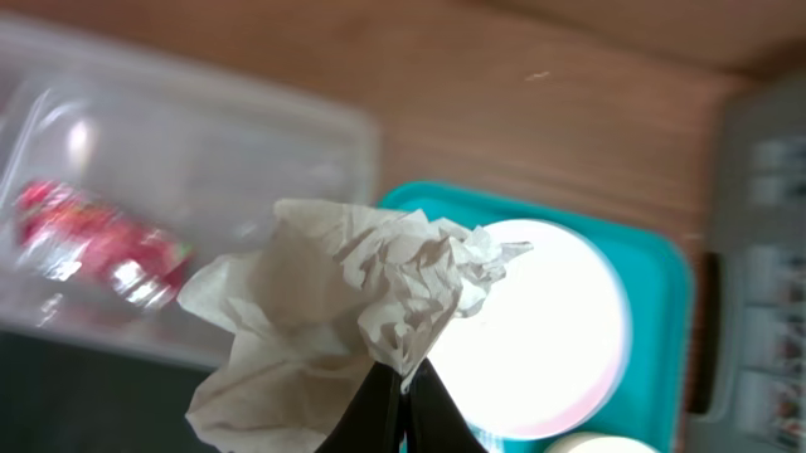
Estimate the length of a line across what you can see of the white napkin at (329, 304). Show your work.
Real size ≈ 8.4 cm
Edge pixels: (192, 425), (426, 220)
Apparent size = √((426 − 192)² + (425 − 220)²) = 311 px
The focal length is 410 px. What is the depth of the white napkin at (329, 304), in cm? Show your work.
Distance from the camera = focal length × real size ÷ apparent size = 410 × 8.4 ÷ 311 = 11.1 cm
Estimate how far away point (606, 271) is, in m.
0.366
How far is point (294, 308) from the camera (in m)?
0.112
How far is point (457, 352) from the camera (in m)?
0.362
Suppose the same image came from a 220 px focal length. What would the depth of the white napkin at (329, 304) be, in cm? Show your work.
Distance from the camera = focal length × real size ÷ apparent size = 220 × 8.4 ÷ 311 = 5.9 cm
